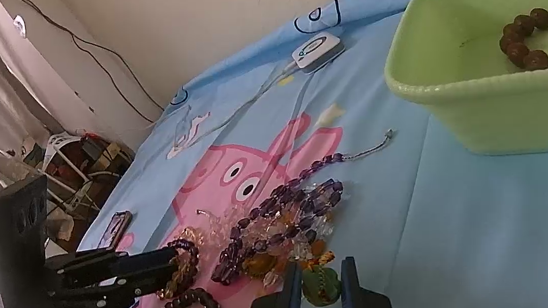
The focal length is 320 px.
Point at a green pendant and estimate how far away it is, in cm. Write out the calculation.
Pixel: (318, 287)
Edge pixels: (320, 264), (322, 307)
Apparent size = √((322 − 320)² + (307 − 264)²) = 43 px
Physical size ≈ 1.7 cm
Distance = focal length × physical size ÷ apparent size = 320 × 1.7 ÷ 43 = 12.7 cm
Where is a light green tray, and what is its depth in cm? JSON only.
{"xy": [546, 95], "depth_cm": 8.7}
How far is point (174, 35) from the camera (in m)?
0.54
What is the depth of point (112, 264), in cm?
21.1
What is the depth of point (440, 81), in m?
0.16
